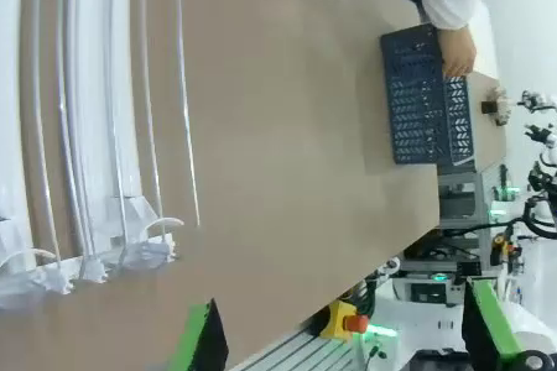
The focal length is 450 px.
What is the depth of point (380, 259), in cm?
84.9
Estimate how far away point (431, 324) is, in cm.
96.3
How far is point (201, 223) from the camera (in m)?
0.456
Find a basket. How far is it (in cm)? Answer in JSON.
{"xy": [428, 105], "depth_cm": 87.1}
